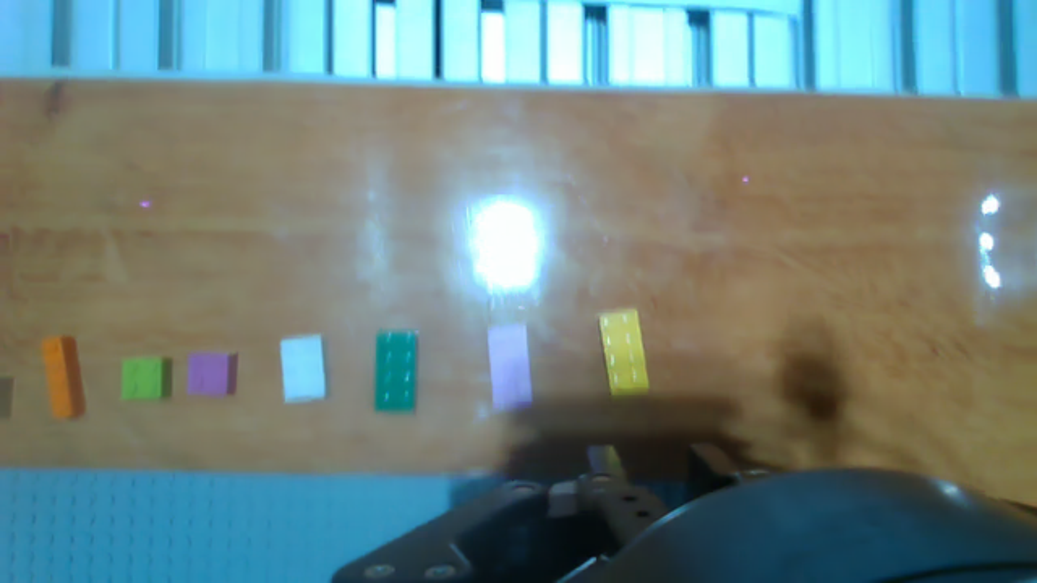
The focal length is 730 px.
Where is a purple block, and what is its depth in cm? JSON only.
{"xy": [211, 365], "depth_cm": 29.8}
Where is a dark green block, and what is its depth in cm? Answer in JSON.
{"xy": [397, 340], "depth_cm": 30.0}
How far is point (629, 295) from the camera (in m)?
0.311
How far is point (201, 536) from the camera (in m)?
0.300
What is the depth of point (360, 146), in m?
0.312
